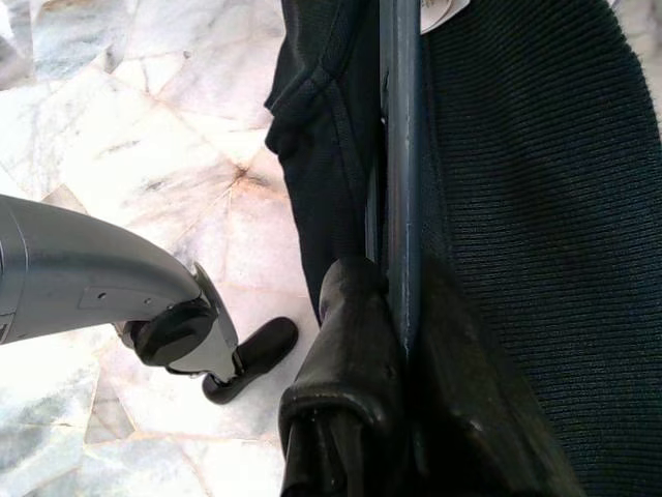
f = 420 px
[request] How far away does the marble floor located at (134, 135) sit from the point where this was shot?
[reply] about 98.2 centimeters
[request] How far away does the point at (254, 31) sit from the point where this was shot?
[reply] about 106.0 centimeters
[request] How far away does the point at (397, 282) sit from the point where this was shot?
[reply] about 6.8 centimeters
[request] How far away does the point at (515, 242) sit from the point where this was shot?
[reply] about 10.2 centimeters
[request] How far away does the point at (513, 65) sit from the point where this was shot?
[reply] about 10.8 centimeters
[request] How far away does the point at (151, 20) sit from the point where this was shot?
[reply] about 115.6 centimeters
